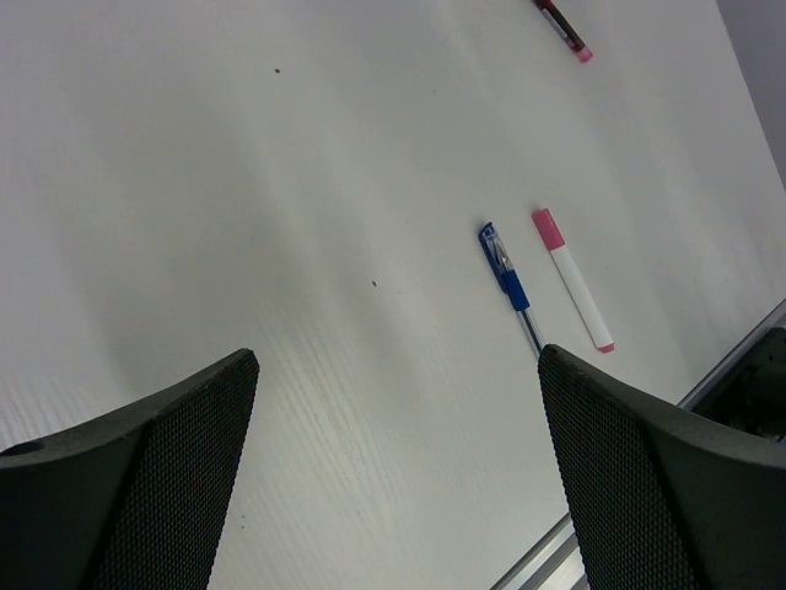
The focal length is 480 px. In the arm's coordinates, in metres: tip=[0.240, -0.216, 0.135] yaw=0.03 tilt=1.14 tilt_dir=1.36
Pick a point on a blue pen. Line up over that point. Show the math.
Blue pen: at (493, 246)
Spot straight below the gripper: (287, 372)
Gap right in the picture ≈ 0.138 m
Gap up in the picture ≈ 0.089 m
Picture right, in the arm's axes = (cos(yaw), sin(yaw)) = (cos(0.03), sin(0.03)) = (1.000, 0.030)
Picture up, in the arm's axes = (-sin(yaw), cos(yaw)) = (-0.030, 1.000)
Move = gap right × picture right + gap up × picture up = 0.138 × (1.000, 0.030) + 0.089 × (-0.030, 1.000) = (0.135, 0.093) m
New position = tip + move = (0.240, -0.216) + (0.135, 0.093) = (0.375, -0.123) m
Distance to move = √(0.135² + 0.093²) = 0.164 m
Already lined up (within 0.02 m)? 0.164 ≥ 0.02, so no
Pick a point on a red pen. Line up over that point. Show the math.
Red pen: at (566, 31)
Spot straight below the gripper: (287, 372)
Gap right in the picture ≈ 0.222 m
Gap up in the picture ≈ 0.288 m
Picture right, in the arm's axes = (cos(yaw), sin(yaw)) = (cos(0.03), sin(0.03)) = (1.000, 0.030)
Picture up, in the arm's axes = (-sin(yaw), cos(yaw)) = (-0.030, 1.000)
Move = gap right × picture right + gap up × picture up = 0.222 × (1.000, 0.030) + 0.288 × (-0.030, 1.000) = (0.213, 0.295) m
New position = tip + move = (0.240, -0.216) + (0.213, 0.295) = (0.453, 0.079) m
Distance to move = √(0.213² + 0.295²) = 0.364 m
Already lined up (within 0.02 m)? 0.364 ≥ 0.02, so no
